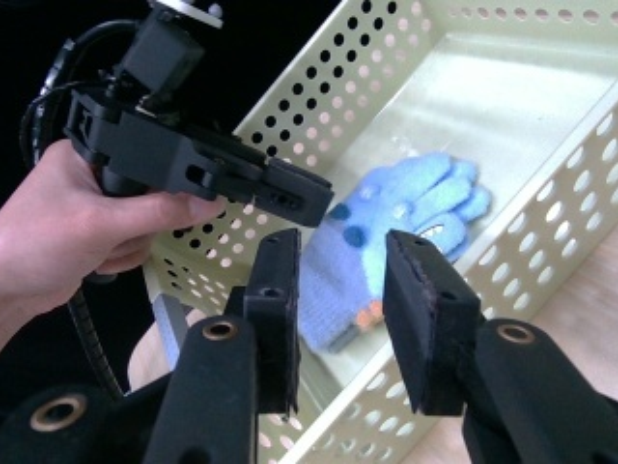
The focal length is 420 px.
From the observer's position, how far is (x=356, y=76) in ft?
1.023

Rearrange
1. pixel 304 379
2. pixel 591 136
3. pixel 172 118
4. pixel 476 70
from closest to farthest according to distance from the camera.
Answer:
pixel 591 136
pixel 172 118
pixel 304 379
pixel 476 70

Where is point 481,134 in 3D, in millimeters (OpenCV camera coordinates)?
(108, -61, 263)

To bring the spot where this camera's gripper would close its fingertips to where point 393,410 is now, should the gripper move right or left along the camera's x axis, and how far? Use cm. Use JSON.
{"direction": "right", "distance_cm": 2.7}

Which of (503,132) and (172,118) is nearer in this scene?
(172,118)

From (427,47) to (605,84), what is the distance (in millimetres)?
138

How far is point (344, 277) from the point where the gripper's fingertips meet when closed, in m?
0.131

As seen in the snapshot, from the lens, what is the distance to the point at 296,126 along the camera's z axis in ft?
1.009

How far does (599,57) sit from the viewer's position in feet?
0.778

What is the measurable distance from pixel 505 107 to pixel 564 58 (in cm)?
4.1

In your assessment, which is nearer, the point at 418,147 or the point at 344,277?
the point at 344,277

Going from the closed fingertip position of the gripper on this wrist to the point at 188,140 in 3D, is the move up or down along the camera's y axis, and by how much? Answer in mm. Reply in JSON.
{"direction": "up", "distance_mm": 51}

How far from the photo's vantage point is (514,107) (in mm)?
257

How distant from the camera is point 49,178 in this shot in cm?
19.9

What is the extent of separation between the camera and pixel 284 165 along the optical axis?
0.796 feet

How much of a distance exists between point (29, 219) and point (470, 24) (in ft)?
1.008

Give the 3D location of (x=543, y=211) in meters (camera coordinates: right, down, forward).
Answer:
(0.085, -0.007, 0.152)

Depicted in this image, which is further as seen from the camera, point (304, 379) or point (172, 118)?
point (304, 379)

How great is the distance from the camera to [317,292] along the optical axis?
0.807ft

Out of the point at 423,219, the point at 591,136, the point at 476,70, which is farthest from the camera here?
the point at 476,70

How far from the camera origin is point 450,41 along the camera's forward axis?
0.324m

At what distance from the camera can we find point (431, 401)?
76 millimetres

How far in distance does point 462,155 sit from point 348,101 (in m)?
0.100

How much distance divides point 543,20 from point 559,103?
5.5cm

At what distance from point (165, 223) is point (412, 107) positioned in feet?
0.671

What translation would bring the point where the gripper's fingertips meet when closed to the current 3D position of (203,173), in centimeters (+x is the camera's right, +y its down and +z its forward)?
(-5.7, -3.7, 8.6)

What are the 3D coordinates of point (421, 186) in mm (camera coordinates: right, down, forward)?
(67, -27, 250)
